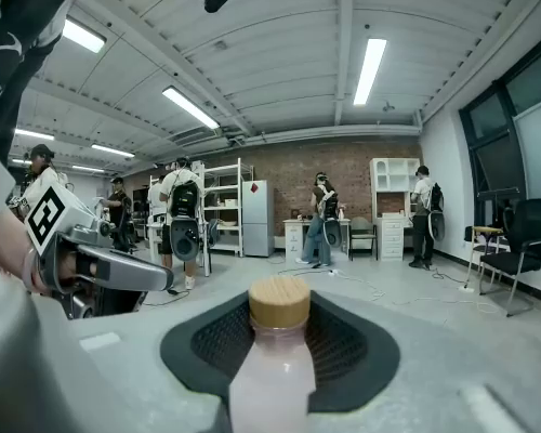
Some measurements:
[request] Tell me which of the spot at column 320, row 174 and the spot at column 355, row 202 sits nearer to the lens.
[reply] The spot at column 320, row 174
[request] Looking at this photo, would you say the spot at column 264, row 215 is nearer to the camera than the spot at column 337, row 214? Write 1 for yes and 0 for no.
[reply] 0
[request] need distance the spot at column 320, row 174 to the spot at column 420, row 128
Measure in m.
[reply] Approximately 2.36 metres
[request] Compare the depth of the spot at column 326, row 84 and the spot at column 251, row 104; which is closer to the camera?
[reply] The spot at column 326, row 84
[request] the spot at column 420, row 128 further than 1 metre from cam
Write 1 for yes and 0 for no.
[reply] 1
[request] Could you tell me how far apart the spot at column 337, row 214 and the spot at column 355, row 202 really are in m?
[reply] Approximately 0.99 metres
